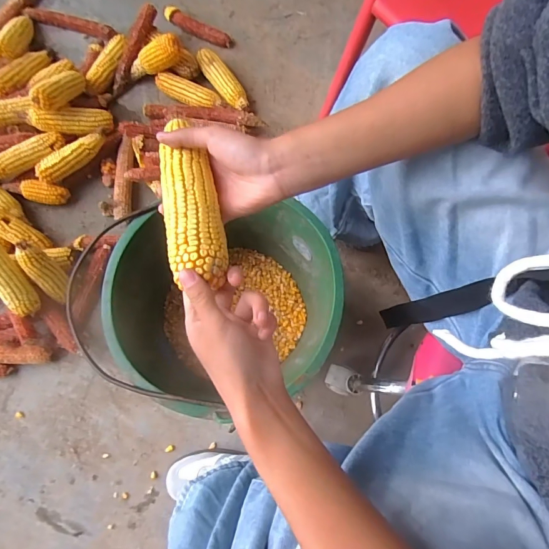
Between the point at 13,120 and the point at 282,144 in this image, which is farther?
the point at 13,120

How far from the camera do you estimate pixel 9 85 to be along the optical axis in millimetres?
767

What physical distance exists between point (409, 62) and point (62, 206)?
0.70m

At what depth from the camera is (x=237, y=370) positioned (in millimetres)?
272

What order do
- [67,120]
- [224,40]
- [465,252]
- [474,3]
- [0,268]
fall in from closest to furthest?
[465,252], [474,3], [0,268], [67,120], [224,40]

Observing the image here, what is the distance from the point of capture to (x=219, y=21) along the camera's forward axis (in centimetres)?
88.2

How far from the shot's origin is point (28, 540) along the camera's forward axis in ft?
2.10

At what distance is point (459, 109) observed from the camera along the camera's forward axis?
0.29 m

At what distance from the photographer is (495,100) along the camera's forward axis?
28.4 cm

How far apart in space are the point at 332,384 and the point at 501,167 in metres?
0.45

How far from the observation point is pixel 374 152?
0.31 m

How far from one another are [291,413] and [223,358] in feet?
0.21

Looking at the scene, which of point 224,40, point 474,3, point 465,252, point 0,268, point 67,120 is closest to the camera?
point 465,252

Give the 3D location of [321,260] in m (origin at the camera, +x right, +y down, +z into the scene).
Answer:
(0.067, -0.020, 0.547)

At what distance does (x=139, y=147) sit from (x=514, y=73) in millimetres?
662

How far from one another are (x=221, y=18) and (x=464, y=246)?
0.81 meters

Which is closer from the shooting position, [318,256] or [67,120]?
[318,256]

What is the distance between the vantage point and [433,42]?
330 millimetres

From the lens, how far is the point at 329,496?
255 millimetres

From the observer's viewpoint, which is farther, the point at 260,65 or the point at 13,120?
the point at 260,65

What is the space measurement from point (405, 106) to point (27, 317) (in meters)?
0.68

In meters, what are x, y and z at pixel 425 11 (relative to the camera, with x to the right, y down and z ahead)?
(0.216, -0.376, 0.546)

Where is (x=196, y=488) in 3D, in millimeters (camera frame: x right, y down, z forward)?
(-104, 287, 513)
